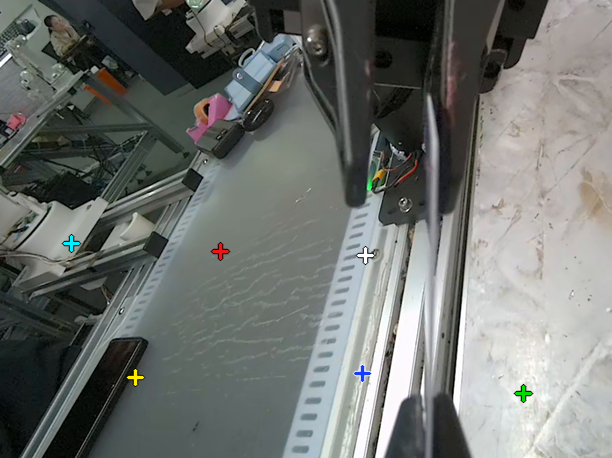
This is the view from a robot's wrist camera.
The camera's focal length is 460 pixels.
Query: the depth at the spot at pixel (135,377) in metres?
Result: 0.612 metres
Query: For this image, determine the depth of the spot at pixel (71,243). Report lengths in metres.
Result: 0.966 metres
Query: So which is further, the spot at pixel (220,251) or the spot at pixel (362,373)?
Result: The spot at pixel (220,251)
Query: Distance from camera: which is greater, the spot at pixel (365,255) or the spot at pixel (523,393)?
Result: The spot at pixel (365,255)
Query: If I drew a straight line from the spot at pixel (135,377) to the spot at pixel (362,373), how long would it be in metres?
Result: 0.332 metres
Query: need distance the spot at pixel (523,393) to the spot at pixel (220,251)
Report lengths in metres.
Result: 0.441 metres
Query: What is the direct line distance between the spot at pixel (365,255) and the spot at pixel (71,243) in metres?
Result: 0.695 metres
